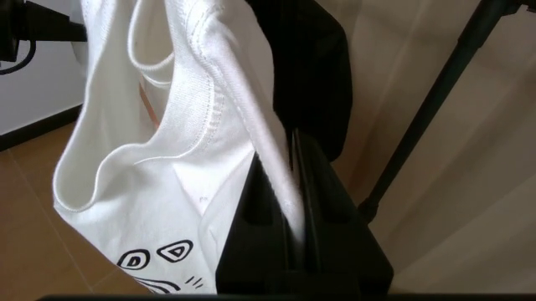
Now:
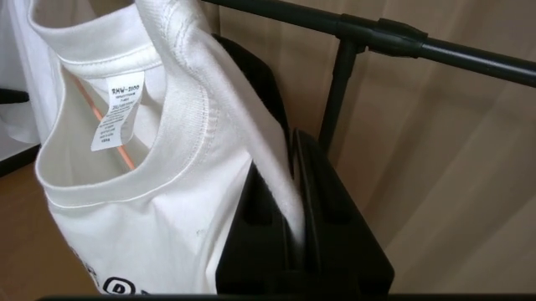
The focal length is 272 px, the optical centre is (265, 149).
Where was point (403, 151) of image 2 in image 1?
[482, 144]
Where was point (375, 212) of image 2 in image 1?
[430, 206]
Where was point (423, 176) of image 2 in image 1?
[500, 174]
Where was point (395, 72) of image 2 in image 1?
[498, 50]
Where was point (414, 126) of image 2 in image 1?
[504, 117]
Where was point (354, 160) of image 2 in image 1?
[418, 148]
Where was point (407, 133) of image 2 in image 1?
[493, 124]
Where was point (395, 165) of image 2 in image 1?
[468, 158]
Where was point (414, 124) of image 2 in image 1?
[505, 115]
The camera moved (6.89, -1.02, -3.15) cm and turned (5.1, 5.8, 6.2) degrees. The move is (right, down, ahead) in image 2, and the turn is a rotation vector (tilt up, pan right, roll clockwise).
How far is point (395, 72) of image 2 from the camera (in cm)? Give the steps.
Same point in image 1: (498, 50)
Lens distortion: small
Corrected for the turn = (498, 50) rotated by (-5.1, -5.8, -6.2) degrees = (439, 62)
Shift in x = 439 - 395 = 44 px
Pixels from centre = 439 - 265 = 174 px
Depth = (focal length × move right - pixels from centre × move ahead) / shift = (272 × 6.89 - 174 × (-3.15)) / 44 = (1874.08 - (-548.1)) / 44 = 2422.18 / 44 = 55.0 cm
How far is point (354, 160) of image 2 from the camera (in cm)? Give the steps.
Same point in image 1: (418, 148)
Lens distortion: small
Corrected for the turn = (418, 148) rotated by (-5.1, -5.8, -6.2) degrees = (384, 157)
Shift in x = 384 - 354 = 30 px
Pixels from centre = 384 - 265 = 119 px
Depth = (focal length × move right - pixels from centre × move ahead) / shift = (272 × 6.89 - 119 × (-3.15)) / 30 = (1874.08 - (-374.85)) / 30 = 2248.93 / 30 = 75.0 cm
